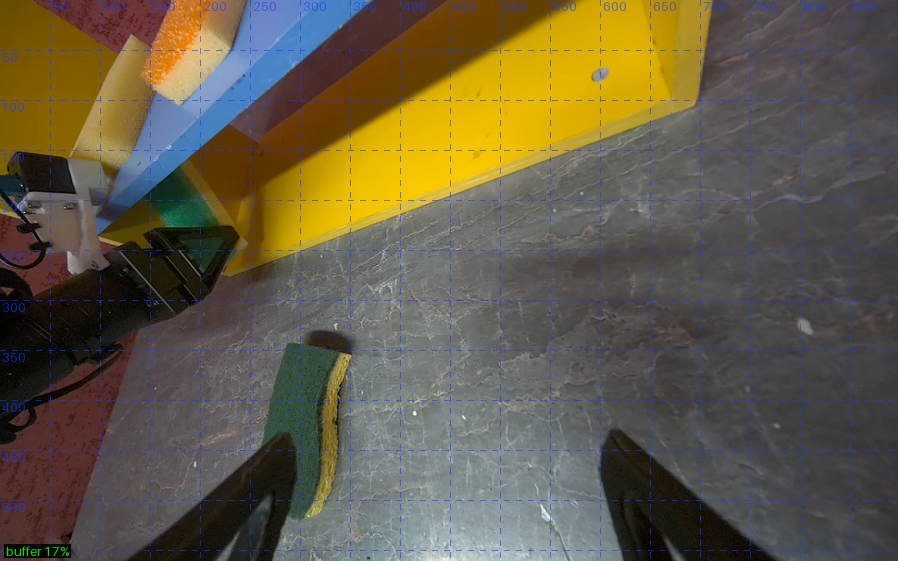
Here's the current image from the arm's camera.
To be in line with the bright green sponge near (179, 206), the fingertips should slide 11.1 inches left.
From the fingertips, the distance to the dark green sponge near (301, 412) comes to 7.7 inches.
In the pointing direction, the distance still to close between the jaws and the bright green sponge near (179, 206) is 10.4 inches.
